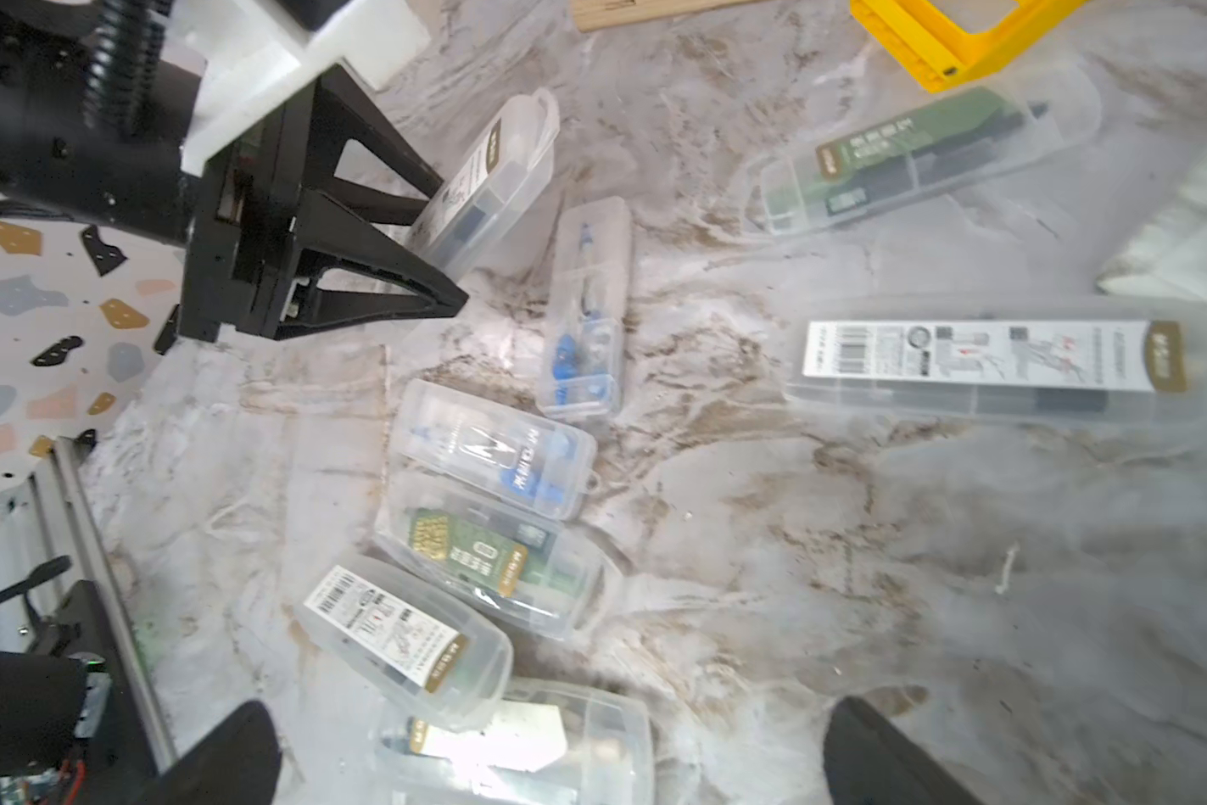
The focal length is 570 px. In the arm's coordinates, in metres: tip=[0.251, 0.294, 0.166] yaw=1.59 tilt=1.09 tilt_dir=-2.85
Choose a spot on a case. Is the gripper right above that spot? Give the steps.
Case: pixel (561, 774)
Where the gripper would land: (743, 761)
Error right in the image ≈ -0.064 m
Error up in the image ≈ -0.004 m
Image right, in the arm's axes = (cos(yaw), sin(yaw)) = (cos(1.59), sin(1.59)) = (-0.019, 1.000)
Image up, in the arm's axes = (-sin(yaw), cos(yaw)) = (-1.000, -0.019)
Move = error right × image right + error up × image up = -0.064 × (-0.019, 1.000) + (-0.004) × (-1.000, -0.019) = (0.005, -0.064) m
Goal = tip + move = (0.251, 0.294) + (0.005, -0.064) = (0.256, 0.230) m
Length of the move = √(0.005² + (-0.064)²) = 0.064 m
Lined up (within 0.02 m)? 0.064 ≥ 0.02, so no
